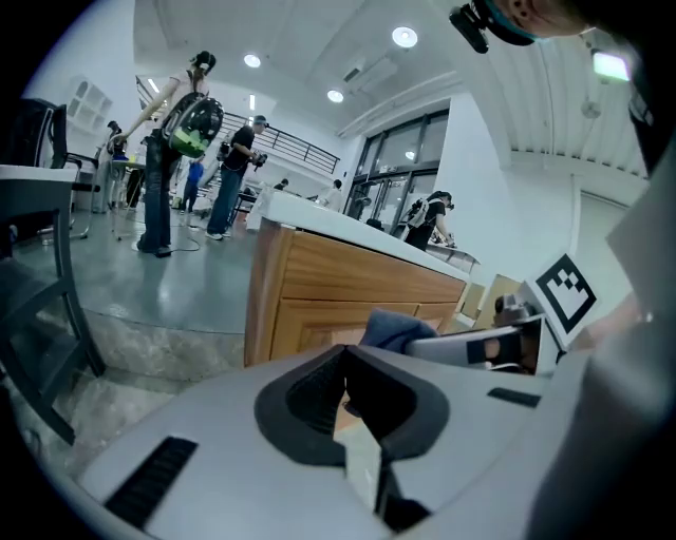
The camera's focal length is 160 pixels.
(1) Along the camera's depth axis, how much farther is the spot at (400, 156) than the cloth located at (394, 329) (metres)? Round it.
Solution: 3.5
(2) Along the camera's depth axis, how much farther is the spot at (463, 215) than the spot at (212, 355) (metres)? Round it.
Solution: 1.6
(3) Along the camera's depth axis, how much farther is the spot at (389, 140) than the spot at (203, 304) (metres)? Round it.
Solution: 3.5
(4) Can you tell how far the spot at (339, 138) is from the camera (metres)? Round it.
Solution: 5.4
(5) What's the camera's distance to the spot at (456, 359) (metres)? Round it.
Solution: 0.1
